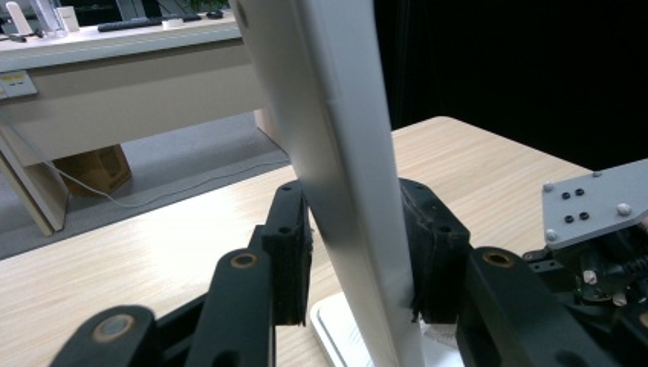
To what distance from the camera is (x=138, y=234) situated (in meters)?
0.43

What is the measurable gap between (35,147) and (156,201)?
52.0cm

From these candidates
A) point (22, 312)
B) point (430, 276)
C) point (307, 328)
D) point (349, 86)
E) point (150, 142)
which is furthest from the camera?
point (150, 142)

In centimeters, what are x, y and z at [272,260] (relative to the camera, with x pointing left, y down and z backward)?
(1.2, 1.8, -7.7)

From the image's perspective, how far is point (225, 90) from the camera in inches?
61.80

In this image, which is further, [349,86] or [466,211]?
[466,211]

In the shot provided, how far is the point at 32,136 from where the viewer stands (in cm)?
128.4

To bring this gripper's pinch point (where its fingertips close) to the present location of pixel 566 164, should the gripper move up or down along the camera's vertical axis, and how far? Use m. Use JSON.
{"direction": "up", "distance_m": 0.038}

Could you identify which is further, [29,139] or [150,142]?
[150,142]

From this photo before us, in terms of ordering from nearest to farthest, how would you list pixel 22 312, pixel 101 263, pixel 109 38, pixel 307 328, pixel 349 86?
pixel 349 86
pixel 307 328
pixel 22 312
pixel 101 263
pixel 109 38

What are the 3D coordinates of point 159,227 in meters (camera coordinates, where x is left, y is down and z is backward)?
(0.216, 0.057, -0.436)

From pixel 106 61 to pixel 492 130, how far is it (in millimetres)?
1519

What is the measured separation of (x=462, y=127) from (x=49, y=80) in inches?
56.52

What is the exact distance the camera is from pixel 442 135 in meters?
0.62

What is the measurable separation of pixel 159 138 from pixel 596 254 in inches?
98.53

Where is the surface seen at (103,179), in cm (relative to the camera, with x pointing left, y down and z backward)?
(113.2, -2.3, -169.1)

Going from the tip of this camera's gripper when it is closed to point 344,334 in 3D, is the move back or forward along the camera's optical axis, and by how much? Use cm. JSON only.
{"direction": "forward", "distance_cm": 15.7}

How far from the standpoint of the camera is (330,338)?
0.882 ft

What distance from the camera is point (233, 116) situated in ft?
8.34

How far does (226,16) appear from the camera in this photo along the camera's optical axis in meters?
1.56

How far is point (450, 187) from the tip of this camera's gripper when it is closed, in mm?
401

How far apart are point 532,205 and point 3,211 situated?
87.67 inches

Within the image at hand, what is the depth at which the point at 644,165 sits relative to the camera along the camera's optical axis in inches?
6.96

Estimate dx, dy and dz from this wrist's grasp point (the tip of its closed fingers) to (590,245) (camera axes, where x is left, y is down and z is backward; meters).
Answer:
(-0.133, 0.025, -0.061)

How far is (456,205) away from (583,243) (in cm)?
26.5

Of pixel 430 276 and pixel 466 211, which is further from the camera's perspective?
pixel 466 211

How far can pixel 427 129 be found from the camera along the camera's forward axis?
647 millimetres
